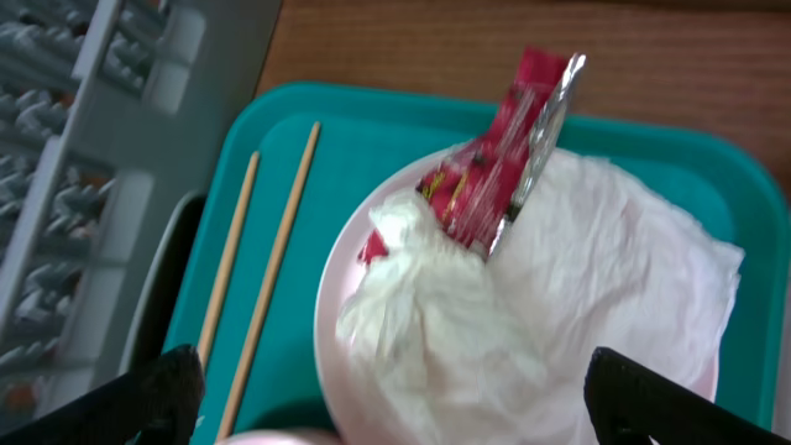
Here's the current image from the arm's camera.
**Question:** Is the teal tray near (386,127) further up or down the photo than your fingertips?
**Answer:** up

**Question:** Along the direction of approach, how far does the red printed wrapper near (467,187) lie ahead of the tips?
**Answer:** 11.2 cm

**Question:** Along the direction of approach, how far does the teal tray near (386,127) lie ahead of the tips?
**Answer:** 17.5 cm

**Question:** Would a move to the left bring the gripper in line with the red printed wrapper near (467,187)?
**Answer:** no

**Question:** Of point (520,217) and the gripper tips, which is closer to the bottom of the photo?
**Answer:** the gripper tips

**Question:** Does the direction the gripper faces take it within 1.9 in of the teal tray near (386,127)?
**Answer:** yes

